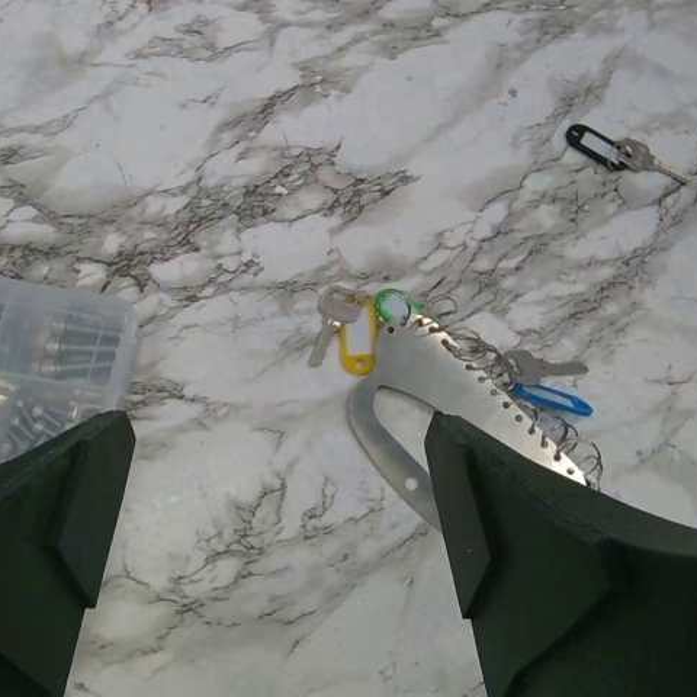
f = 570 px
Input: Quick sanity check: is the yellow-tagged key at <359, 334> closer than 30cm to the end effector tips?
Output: yes
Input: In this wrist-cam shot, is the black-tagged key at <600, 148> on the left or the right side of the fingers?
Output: right
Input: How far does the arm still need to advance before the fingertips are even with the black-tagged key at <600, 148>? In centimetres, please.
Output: ~27.8cm
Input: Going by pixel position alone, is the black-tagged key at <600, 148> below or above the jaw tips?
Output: above
